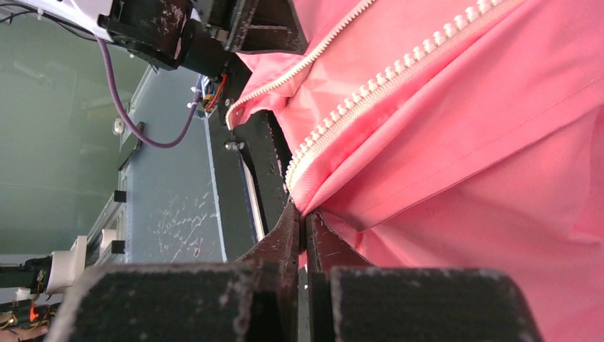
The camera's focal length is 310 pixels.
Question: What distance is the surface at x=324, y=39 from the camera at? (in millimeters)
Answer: That's 280 millimeters.

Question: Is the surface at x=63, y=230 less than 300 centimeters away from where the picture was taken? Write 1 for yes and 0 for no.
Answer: 1

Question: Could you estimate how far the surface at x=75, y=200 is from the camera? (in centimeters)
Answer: 142.9 centimeters.

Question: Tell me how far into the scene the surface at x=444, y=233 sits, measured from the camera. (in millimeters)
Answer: 182 millimeters from the camera.

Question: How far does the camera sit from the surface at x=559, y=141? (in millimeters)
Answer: The depth is 153 millimeters.

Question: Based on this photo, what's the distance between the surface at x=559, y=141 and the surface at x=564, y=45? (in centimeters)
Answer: Just about 4.6 centimeters.

